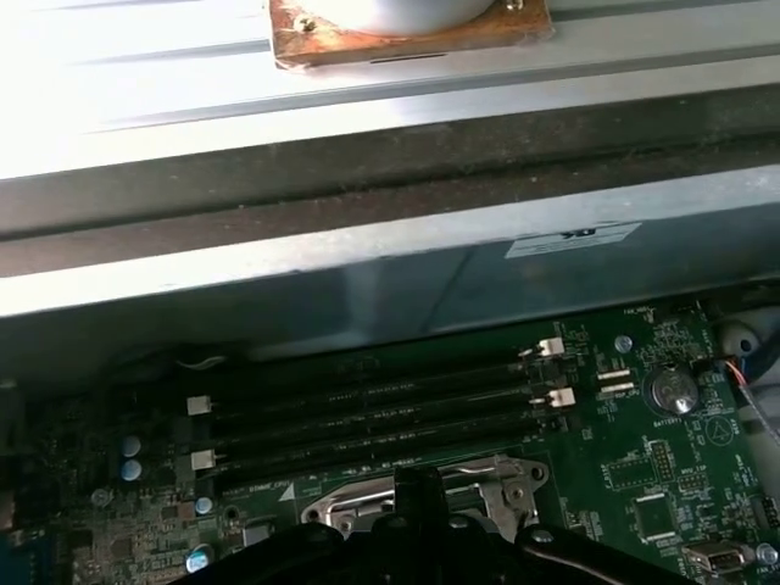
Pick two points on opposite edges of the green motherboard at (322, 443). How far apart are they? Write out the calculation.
Actual span ≈ 30.3 cm
Opposite edges: (31, 443), (747, 443)
Span in pixels = 747 - 31 = 716 px
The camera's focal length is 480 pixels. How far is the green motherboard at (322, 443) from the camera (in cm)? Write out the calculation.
Depth = focal length · actual span / span in pixels = 480 · 30.3 / 716 = 20.3 cm
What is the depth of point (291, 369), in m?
0.205
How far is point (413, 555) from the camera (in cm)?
9.5
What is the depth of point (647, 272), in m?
0.167
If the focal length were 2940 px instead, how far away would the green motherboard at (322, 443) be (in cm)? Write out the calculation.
Depth = focal length · actual span / span in pixels = 2940 · 30.3 / 716 = 124.4 cm
